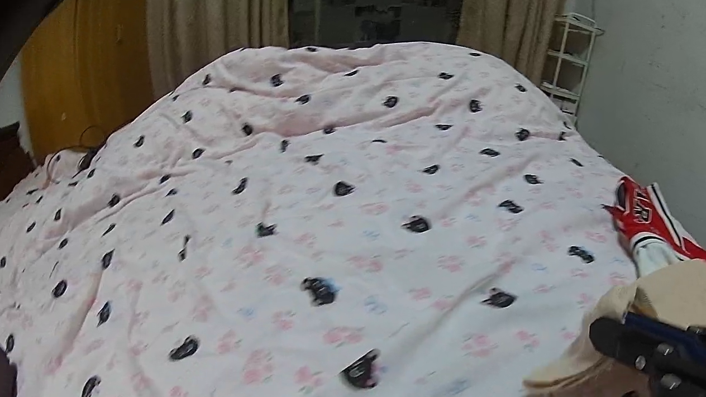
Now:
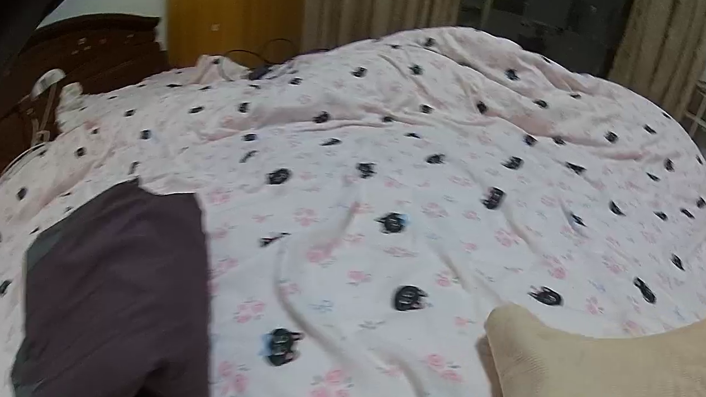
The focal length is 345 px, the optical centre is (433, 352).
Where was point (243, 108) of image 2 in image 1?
[58, 215]
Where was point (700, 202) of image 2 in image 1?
[521, 134]
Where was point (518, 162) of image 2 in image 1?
[244, 182]
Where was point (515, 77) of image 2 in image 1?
[280, 82]
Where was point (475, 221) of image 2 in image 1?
[160, 282]
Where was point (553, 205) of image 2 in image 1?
[250, 223]
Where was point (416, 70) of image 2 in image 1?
[188, 116]
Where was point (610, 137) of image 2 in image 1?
[389, 101]
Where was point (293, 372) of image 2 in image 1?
out of view
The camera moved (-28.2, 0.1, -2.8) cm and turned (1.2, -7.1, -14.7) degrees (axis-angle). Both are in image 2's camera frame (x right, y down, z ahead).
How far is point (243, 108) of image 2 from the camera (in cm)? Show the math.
Same point in image 1: (58, 215)
Lens distortion: too large to triangulate
Depth by eye ≈ 45.6 cm
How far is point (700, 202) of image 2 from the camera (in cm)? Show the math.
Same point in image 1: (521, 134)
Lens distortion: too large to triangulate
Depth by eye ≈ 56.5 cm
